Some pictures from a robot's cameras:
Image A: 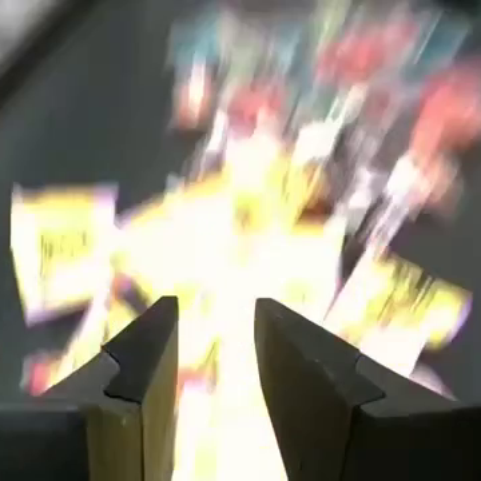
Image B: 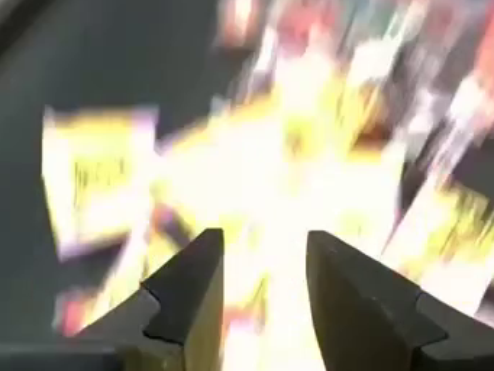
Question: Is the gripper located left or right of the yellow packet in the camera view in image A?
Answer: right

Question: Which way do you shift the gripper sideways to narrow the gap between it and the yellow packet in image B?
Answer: left

